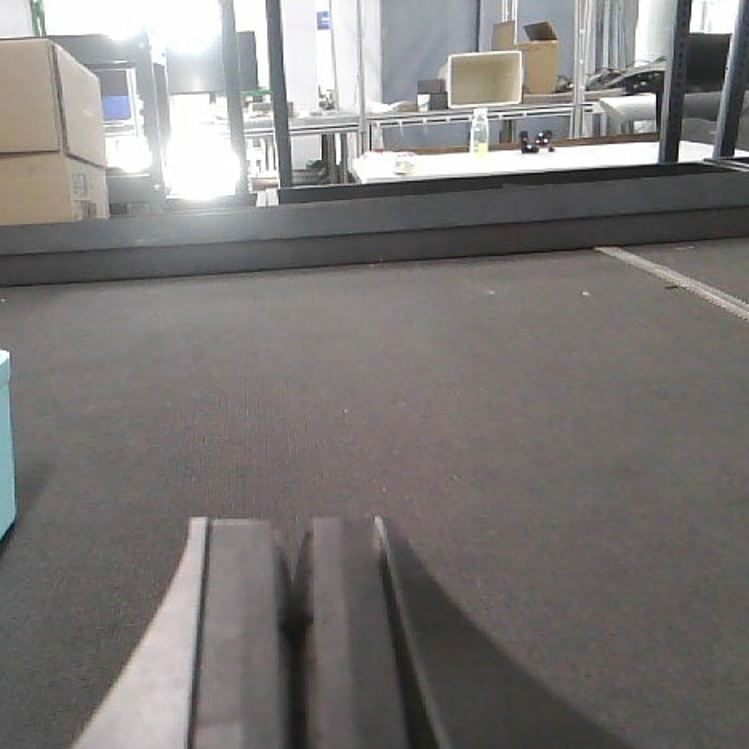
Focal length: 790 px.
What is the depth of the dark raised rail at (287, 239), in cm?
96.3
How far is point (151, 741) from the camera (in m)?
0.074
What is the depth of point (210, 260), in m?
0.981
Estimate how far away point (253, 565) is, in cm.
10.0
